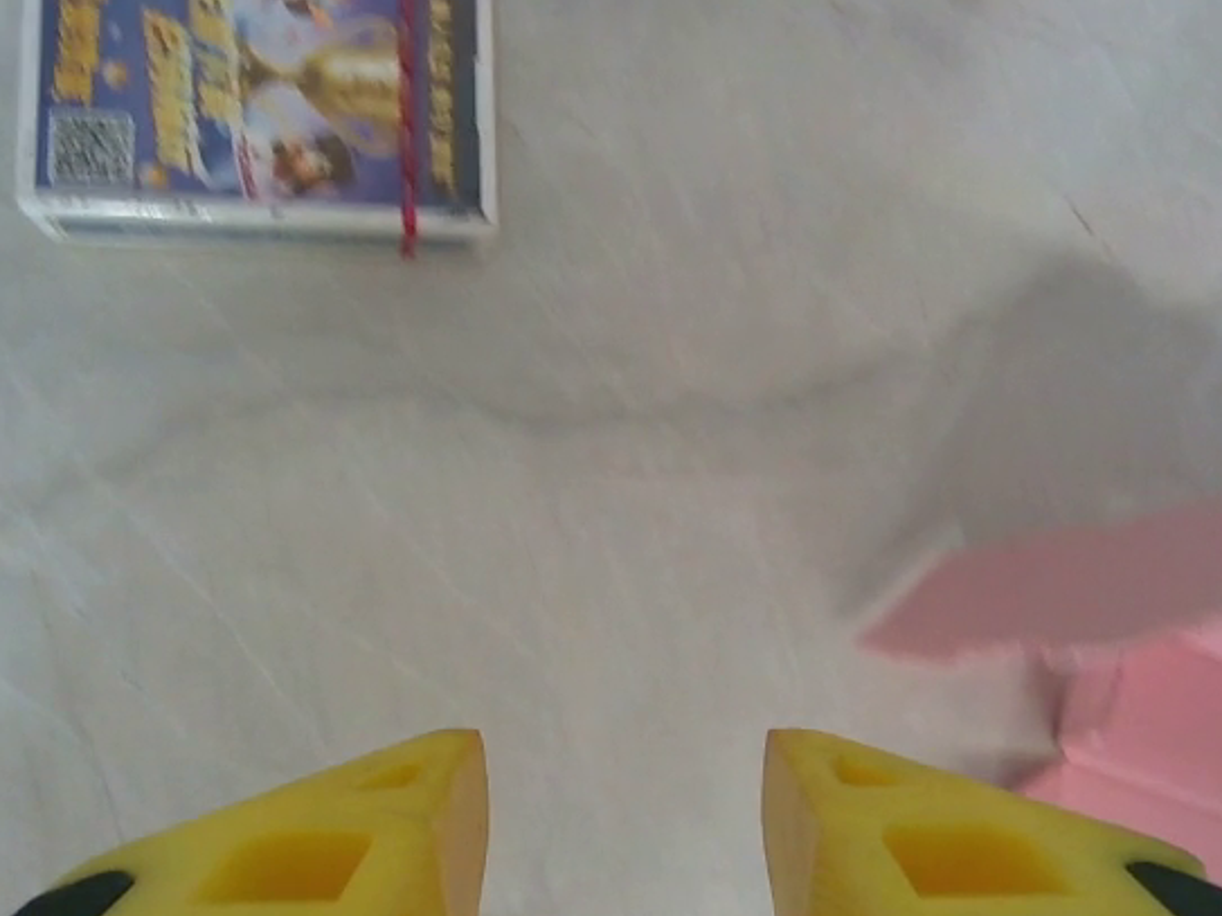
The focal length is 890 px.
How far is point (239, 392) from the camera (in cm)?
18.2
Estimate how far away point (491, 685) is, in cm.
18.9
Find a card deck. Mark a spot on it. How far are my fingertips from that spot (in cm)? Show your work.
Where the fingertips would meet: at (624, 778), depth ≈ 9.3 cm
Card deck: at (259, 84), depth ≈ 17.3 cm
Ahead = object depth - fingertip depth = 17.3 - 9.3 = 8.0 cm
Right of the fingertips ≈ -7.1 cm
Down from the fingertips ≈ -10.6 cm
Straight-line distance = sqrt(ahead^2 + right^2 + down^2) = sqrt(8.0^2 + (-7.1)^2 + (-10.6)^2) = 15.1 cm
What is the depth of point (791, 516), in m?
0.213
